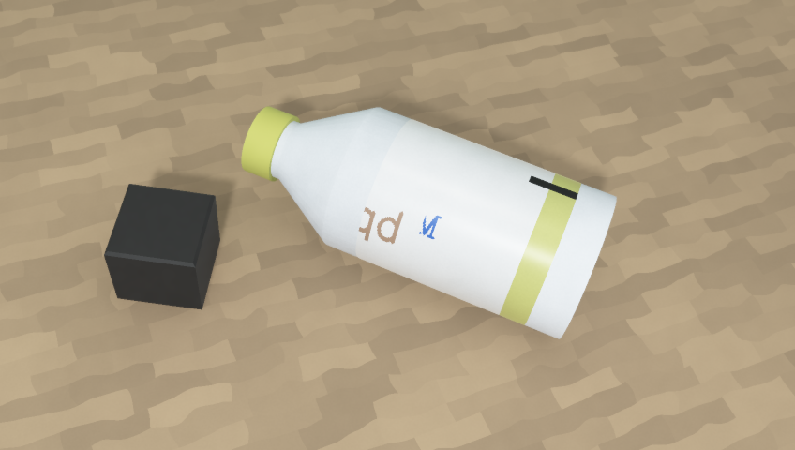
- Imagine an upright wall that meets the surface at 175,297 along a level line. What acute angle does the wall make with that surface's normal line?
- 90 deg
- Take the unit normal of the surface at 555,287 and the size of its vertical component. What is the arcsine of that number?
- 33 deg
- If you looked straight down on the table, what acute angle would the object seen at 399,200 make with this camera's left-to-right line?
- 22 deg
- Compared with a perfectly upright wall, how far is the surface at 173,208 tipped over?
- 90 deg
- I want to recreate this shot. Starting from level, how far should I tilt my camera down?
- 54 deg
